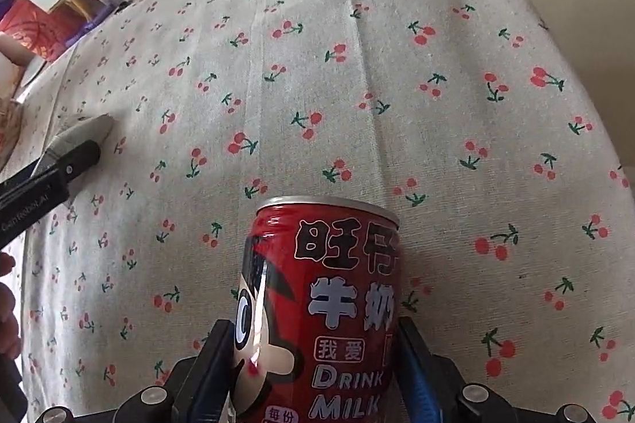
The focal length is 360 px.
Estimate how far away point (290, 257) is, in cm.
9.4
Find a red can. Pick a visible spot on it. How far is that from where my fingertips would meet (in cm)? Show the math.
Where the fingertips would meet: at (317, 335), depth: about 12.9 cm
Red can: at (317, 313), depth: about 8.9 cm
Ahead = object depth - fingertip depth = 8.9 - 12.9 = -4.0 cm
Right of the fingertips: about 0.0 cm
Down from the fingertips: about -1.7 cm
Straight-line distance = sqrt(ahead^2 + right^2 + down^2) = sqrt((-4.0)^2 + 0.0^2 + (-1.7)^2) = 4.3 cm
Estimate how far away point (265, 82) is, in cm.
17.9
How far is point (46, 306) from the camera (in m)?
0.215
